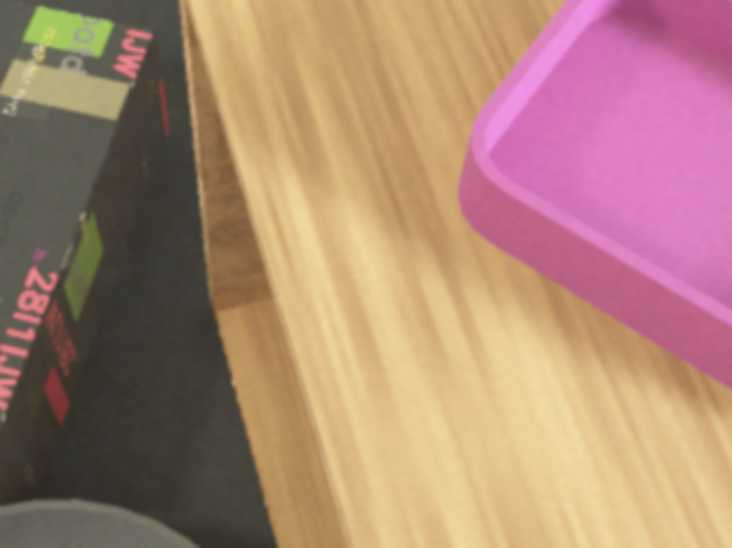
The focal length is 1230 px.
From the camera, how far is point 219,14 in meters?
0.314

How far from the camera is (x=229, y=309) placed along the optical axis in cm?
50.4

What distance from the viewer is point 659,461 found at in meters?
0.268

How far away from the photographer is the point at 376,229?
0.288 m

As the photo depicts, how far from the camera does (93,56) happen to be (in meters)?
0.477

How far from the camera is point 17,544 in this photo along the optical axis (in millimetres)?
433

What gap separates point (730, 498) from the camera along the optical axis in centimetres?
26.5

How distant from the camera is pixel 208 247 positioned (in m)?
0.453

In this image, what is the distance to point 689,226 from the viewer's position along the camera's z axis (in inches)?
11.44
